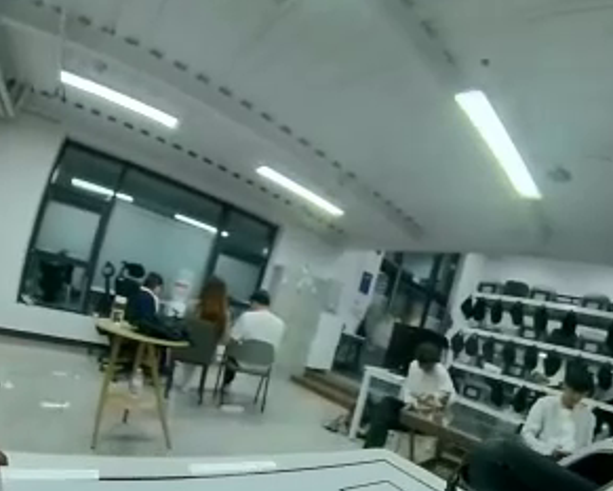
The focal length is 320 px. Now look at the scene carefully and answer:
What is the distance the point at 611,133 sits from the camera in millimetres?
1689

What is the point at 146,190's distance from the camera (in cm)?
493.9

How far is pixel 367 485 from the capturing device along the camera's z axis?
0.35m

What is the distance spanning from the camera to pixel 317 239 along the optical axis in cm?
593.3

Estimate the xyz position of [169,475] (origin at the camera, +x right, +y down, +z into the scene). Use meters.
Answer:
(-0.176, 0.244, 0.306)

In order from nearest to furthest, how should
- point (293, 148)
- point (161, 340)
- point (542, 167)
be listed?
point (161, 340)
point (542, 167)
point (293, 148)

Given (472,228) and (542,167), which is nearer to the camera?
(542,167)

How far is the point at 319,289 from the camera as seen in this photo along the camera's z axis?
5675mm

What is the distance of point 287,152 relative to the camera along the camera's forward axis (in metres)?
3.65

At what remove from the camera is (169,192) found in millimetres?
5099

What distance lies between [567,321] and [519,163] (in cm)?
156.4

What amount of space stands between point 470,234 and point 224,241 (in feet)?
12.30

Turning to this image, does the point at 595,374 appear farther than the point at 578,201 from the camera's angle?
No

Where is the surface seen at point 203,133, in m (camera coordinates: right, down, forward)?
(-1.284, -1.406, 4.242)

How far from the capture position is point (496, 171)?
2.81 m

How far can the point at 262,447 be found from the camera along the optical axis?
2188 mm

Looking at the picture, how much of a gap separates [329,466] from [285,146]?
351.5 cm

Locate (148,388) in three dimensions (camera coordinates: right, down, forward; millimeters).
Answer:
(-1723, 1349, 3103)

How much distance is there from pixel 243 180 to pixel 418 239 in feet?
9.30

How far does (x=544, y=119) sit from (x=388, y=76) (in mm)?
1160

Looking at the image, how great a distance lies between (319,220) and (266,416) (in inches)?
144.40

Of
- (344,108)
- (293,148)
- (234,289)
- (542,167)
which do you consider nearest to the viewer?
(542,167)

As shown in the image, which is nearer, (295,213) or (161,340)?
(161,340)
